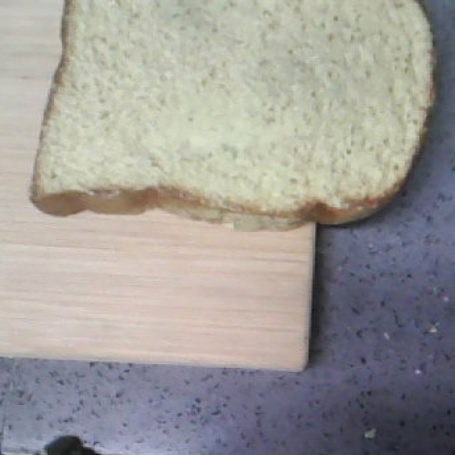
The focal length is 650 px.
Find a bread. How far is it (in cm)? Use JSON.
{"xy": [234, 107], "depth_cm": 24.2}
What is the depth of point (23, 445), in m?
0.250
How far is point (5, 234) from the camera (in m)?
0.249
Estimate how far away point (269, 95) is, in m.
0.243
